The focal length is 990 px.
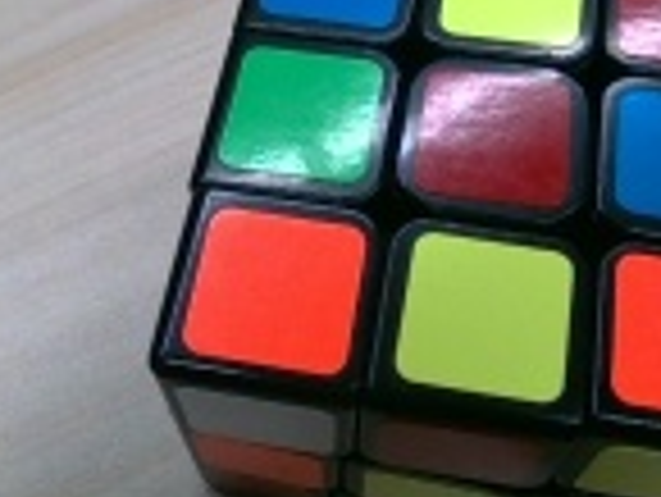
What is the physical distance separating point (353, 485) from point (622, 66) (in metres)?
0.053

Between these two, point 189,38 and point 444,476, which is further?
point 189,38

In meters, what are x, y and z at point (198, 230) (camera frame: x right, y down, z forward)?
(-0.012, -0.002, 0.091)

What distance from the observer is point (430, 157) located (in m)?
0.093

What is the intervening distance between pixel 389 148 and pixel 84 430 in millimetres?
72

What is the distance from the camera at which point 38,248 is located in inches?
6.13

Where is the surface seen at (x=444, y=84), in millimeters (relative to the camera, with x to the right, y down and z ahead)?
(11, -16, 97)

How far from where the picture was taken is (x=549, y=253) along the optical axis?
0.290ft

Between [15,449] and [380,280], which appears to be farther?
[15,449]

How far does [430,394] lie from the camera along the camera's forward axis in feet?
0.275

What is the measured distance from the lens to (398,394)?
84 millimetres

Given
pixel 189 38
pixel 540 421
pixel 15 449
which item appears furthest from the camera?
pixel 189 38

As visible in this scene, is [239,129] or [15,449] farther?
[15,449]

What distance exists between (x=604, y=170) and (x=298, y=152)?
2.9 centimetres

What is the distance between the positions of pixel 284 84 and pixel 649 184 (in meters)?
0.036

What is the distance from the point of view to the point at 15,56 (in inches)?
6.80

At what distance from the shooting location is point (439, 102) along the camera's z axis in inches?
3.78

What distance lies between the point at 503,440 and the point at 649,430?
0.040ft

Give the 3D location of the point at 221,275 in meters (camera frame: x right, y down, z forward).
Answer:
(-0.010, 0.002, 0.089)

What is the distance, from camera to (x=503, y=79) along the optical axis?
3.82 inches

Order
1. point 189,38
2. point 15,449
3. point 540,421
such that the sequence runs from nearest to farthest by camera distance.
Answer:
1. point 540,421
2. point 15,449
3. point 189,38

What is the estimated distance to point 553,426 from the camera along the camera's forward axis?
0.083 metres
